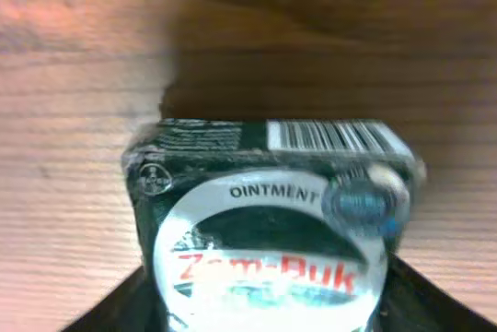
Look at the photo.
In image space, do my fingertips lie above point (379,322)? Yes.
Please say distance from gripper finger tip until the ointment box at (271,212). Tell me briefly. About 4.2 centimeters.
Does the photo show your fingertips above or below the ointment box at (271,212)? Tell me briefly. The fingertips appear below the ointment box at (271,212) in the photo.
